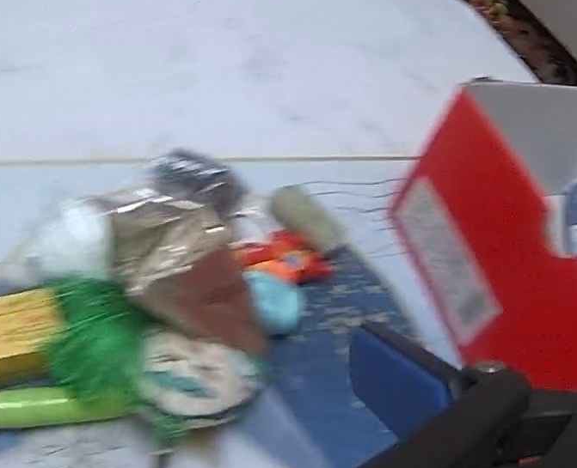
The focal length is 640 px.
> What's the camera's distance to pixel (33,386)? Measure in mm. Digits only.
260
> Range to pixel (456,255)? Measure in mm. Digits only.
361
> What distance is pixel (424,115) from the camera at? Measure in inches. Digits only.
20.0
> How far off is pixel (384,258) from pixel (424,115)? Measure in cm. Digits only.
16.8
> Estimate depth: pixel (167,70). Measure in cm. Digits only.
43.7
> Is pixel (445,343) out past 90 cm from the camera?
no
